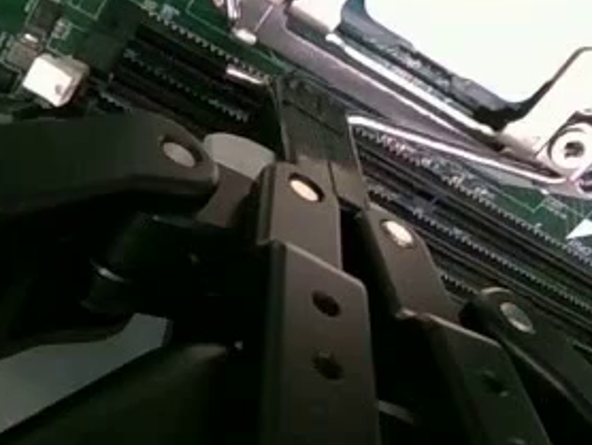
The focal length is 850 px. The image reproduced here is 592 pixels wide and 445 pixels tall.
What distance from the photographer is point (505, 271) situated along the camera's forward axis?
0.628 ft

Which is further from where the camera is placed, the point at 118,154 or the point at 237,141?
the point at 237,141

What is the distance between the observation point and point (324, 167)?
0.136m

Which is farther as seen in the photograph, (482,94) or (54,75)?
(482,94)

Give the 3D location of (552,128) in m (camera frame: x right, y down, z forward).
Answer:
(0.049, -0.018, 0.166)

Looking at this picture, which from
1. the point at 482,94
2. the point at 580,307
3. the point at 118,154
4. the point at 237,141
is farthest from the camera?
the point at 580,307

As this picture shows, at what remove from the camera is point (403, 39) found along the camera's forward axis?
0.153 metres

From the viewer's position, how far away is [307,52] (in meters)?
0.157

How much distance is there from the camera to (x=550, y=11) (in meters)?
0.152

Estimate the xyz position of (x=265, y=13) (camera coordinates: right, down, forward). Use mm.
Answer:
(-6, -38, 151)

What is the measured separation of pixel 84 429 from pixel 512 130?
4.49 inches

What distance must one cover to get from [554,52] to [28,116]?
0.096 metres

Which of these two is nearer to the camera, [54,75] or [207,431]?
[207,431]

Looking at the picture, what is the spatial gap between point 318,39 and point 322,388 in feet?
0.281

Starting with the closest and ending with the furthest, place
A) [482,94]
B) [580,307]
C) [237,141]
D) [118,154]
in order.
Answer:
[118,154], [237,141], [482,94], [580,307]

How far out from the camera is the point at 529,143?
0.551ft

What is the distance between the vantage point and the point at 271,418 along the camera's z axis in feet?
0.253

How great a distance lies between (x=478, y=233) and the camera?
18.5 cm

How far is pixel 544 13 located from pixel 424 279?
0.196 ft

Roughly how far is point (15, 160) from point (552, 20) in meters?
0.101

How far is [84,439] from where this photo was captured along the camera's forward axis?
0.248 ft

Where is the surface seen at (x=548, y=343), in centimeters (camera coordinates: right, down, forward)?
(3.5, 1.7, 12.3)

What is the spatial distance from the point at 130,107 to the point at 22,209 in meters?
0.074
